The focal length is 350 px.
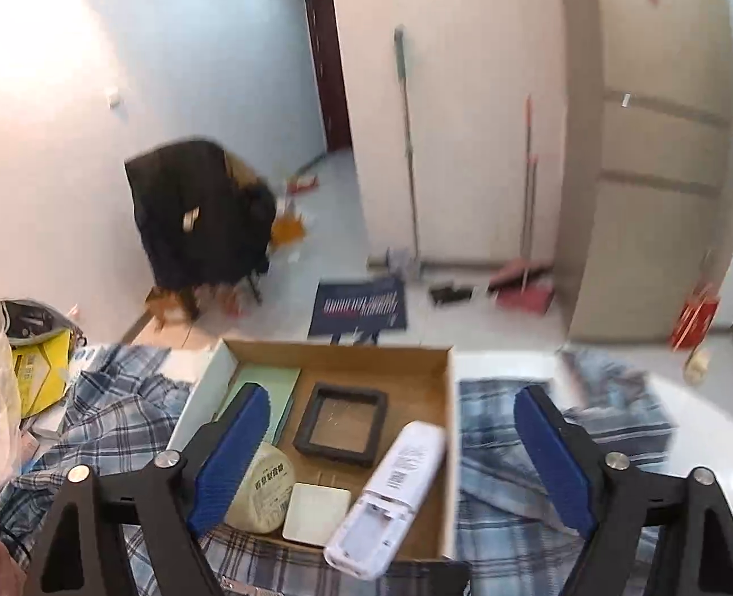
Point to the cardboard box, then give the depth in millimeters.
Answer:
(449, 425), 260 millimeters

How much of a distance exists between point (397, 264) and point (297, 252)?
2.356ft

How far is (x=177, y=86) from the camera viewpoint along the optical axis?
5.686 ft

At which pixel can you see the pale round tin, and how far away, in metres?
(262,487), 0.209 metres

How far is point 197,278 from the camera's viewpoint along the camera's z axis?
1.442m

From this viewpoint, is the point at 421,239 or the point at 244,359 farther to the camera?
the point at 421,239

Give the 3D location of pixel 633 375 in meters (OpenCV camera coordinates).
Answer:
(0.259, 0.078, 0.261)

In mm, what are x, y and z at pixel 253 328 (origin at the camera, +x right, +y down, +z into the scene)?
(-542, 148, 1605)

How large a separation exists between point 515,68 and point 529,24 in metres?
0.214

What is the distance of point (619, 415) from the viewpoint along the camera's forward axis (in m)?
0.225

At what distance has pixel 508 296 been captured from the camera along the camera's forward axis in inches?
56.22

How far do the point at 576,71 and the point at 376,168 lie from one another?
96.2 centimetres

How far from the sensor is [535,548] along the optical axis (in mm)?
186

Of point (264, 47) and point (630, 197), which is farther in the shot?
point (264, 47)

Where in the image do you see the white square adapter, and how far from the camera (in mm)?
[315,514], 219 mm

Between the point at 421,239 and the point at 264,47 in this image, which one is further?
the point at 264,47

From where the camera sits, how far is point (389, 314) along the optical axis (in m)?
1.544

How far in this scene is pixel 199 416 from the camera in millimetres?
298

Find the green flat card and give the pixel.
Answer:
[276, 395]

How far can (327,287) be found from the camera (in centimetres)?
176.8

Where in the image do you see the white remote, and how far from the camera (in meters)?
(390, 499), 0.208 meters

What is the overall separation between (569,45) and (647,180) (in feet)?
2.028
